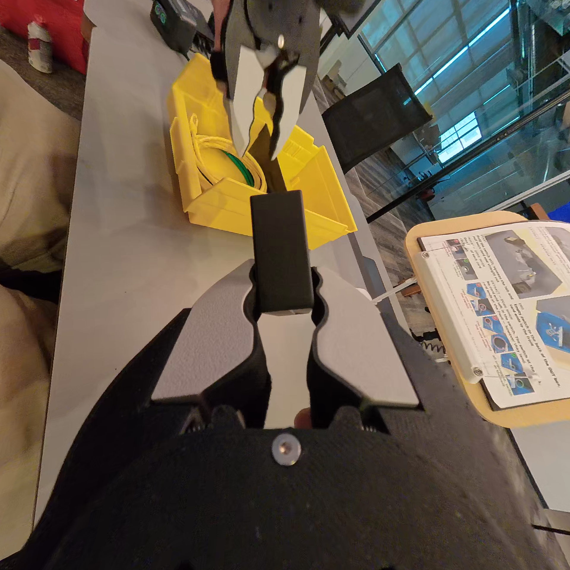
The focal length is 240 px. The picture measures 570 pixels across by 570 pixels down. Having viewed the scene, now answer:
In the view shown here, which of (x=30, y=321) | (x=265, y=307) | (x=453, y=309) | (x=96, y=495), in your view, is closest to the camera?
(x=96, y=495)

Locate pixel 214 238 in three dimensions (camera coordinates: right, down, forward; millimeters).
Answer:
(-102, -67, 344)

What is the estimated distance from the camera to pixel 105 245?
0.799ft

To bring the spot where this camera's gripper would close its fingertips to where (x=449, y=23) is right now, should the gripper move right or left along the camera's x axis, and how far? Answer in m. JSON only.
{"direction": "right", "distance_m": 2.846}

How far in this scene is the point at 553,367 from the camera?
34.5cm

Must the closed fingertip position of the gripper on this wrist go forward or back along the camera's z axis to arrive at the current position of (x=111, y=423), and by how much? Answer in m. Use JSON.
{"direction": "back", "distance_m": 0.087}

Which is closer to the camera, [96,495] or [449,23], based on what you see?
[96,495]

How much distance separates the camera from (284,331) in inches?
14.31

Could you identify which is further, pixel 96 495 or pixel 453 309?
pixel 453 309

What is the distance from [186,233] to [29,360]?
19.4cm

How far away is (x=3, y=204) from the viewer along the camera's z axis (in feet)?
0.742

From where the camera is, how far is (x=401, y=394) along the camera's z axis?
0.210 feet

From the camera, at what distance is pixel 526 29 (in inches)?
151.53

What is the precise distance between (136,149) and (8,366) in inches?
10.77

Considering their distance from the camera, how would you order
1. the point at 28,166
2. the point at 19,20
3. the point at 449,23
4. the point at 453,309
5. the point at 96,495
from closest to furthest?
1. the point at 96,495
2. the point at 28,166
3. the point at 453,309
4. the point at 19,20
5. the point at 449,23

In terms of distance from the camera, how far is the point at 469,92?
4.879m

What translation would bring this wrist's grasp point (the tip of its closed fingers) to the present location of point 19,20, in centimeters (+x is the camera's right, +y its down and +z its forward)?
(-101.4, -100.1, 77.0)

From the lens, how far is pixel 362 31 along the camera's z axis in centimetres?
402.9

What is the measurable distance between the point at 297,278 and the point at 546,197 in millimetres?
5672

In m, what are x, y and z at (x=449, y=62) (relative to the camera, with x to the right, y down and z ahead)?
(3.202, -4.342, 4.660)

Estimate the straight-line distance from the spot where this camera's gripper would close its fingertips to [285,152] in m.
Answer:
0.431

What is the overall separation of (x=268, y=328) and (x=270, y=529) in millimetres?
307

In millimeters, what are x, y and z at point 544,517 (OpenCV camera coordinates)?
(3270, 2930, 3009)

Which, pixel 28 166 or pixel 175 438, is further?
pixel 28 166

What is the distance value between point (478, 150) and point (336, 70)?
13.862ft

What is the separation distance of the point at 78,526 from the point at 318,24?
1.132ft

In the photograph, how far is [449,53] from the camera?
4531 mm
